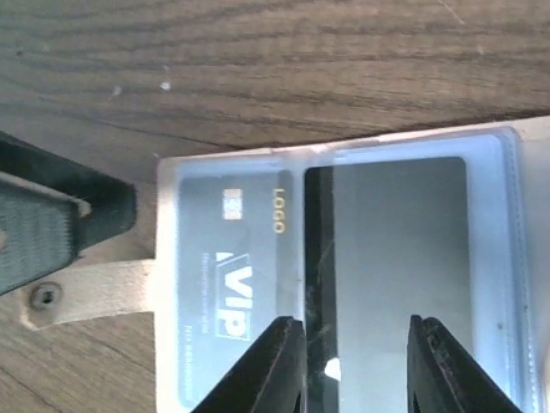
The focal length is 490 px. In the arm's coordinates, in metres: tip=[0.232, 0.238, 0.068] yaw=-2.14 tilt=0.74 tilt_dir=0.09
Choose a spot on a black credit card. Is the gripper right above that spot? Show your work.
Black credit card: pixel (235, 245)
Going straight down, the gripper lands at: (435, 313)
Offset right in the image ≈ -0.074 m
Offset up in the image ≈ 0.017 m
Image right, in the arm's axes = (cos(yaw), sin(yaw)) = (cos(-2.14), sin(-2.14)) = (-0.539, -0.842)
Image up, in the arm's axes = (-sin(yaw), cos(yaw)) = (0.842, -0.539)
Move = offset right × image right + offset up × image up = -0.074 × (-0.539, -0.842) + 0.017 × (0.842, -0.539) = (0.054, 0.053) m
New position = tip + move = (0.232, 0.238) + (0.054, 0.053) = (0.286, 0.291) m
Distance to move = √(0.054² + 0.053²) = 0.076 m
Lined up (within 0.02 m)? 0.076 ≥ 0.02, so no
